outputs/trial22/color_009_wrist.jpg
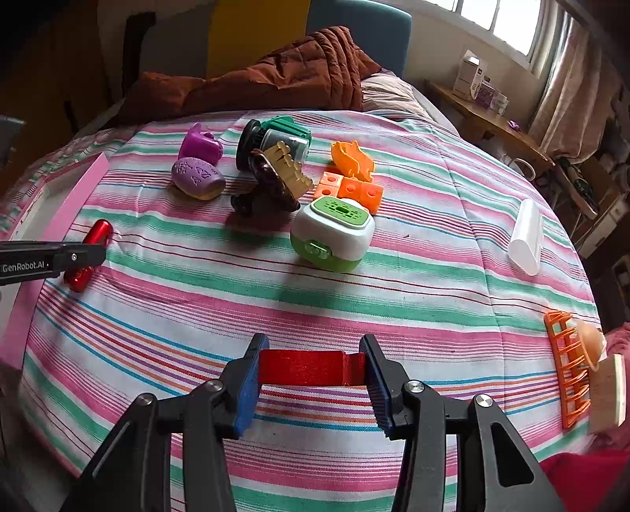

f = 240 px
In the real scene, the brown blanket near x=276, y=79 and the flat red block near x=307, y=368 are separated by 45.0cm, point to point.
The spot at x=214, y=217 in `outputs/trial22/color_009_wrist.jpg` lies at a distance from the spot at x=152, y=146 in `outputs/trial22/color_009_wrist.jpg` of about 21.8cm.
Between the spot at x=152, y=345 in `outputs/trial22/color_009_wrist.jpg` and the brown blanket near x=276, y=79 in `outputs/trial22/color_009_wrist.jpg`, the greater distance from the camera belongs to the brown blanket near x=276, y=79 in `outputs/trial22/color_009_wrist.jpg`.
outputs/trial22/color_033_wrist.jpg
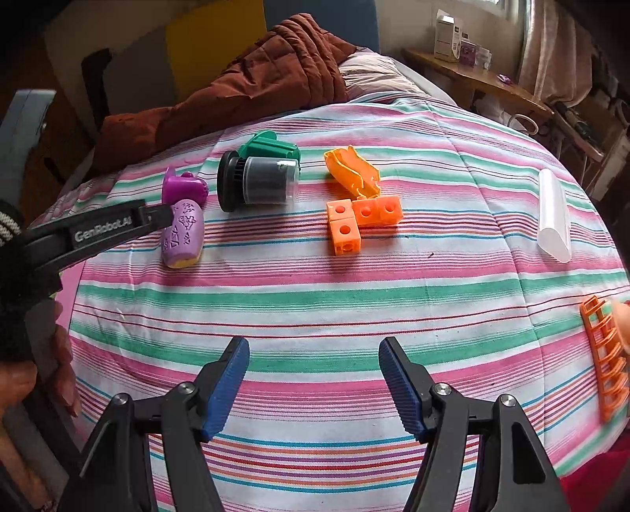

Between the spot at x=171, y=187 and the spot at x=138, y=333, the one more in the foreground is the spot at x=138, y=333.
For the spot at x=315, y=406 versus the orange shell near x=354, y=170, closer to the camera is the spot at x=315, y=406.
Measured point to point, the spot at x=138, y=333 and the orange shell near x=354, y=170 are 23.3cm apart.
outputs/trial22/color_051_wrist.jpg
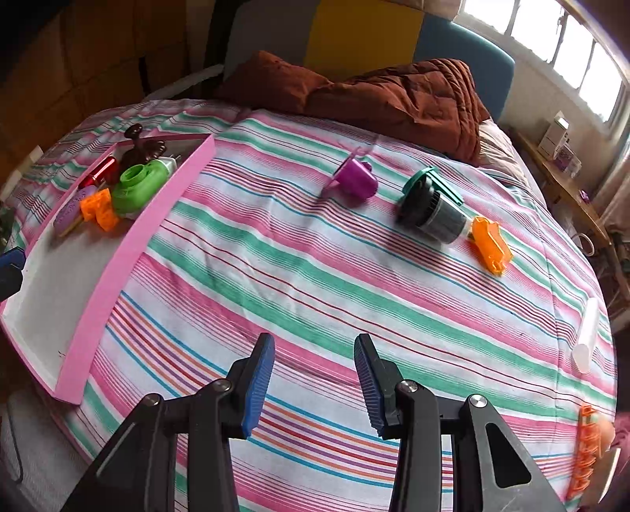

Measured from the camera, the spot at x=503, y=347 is 17.0cm away.
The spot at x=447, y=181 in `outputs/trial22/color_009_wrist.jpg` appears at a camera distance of 27.3cm.
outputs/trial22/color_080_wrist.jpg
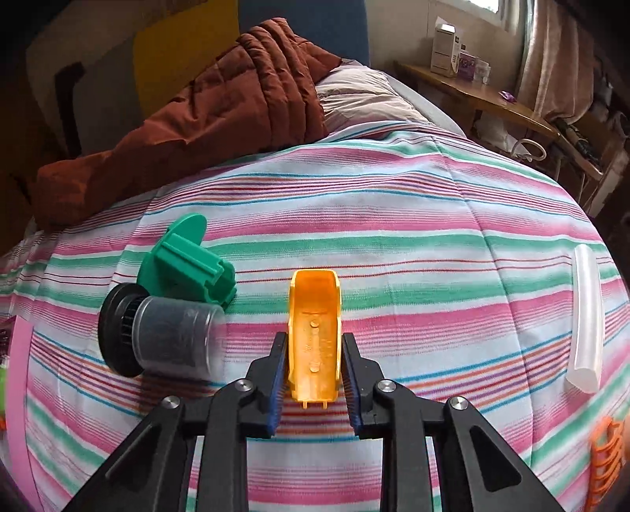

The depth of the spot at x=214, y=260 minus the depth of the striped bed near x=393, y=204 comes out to -5.6cm.
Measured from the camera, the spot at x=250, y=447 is 10.4cm away.
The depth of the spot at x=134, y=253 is 17.4cm.
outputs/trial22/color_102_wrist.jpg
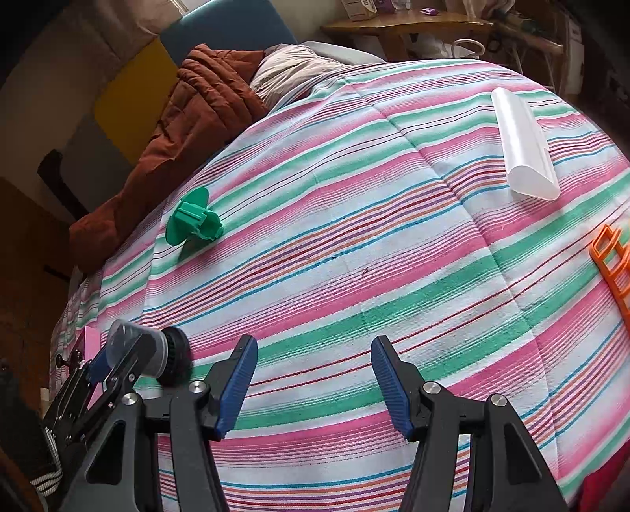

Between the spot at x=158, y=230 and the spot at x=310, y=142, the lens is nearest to the spot at x=310, y=142.
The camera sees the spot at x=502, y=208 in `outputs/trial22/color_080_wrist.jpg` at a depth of 18.7cm.
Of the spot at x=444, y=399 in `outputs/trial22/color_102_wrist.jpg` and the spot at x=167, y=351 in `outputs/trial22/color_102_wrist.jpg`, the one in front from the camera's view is the spot at x=444, y=399 in `outputs/trial22/color_102_wrist.jpg`.
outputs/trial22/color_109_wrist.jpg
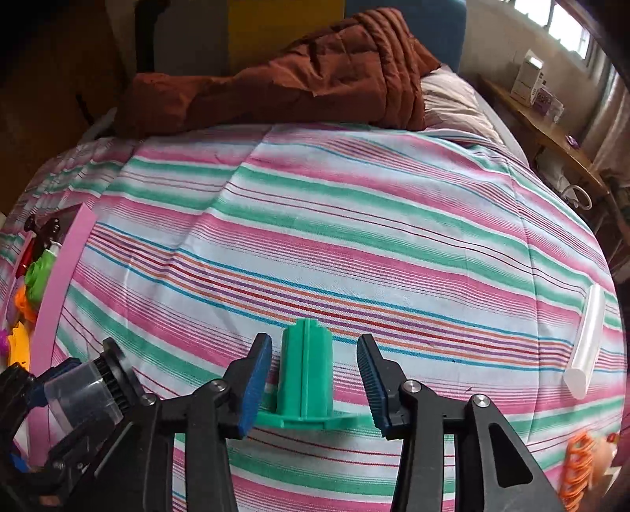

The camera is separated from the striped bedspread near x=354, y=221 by 19.6cm.
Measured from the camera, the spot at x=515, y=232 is 19.7cm away.
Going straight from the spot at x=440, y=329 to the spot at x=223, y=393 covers 15.0cm.
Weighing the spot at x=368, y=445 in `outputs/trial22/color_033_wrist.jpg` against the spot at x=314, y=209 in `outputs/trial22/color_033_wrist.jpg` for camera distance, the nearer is the spot at x=368, y=445 in `outputs/trial22/color_033_wrist.jpg`.
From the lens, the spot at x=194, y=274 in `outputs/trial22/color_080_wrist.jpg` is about 12.7cm away.
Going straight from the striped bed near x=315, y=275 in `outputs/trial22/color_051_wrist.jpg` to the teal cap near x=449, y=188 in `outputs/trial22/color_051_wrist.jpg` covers 18.1cm.
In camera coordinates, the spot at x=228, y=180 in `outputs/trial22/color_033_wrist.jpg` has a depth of 17.8cm.
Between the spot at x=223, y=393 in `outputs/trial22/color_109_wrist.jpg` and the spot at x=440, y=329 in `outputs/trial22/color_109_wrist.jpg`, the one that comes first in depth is the spot at x=223, y=393 in `outputs/trial22/color_109_wrist.jpg`.
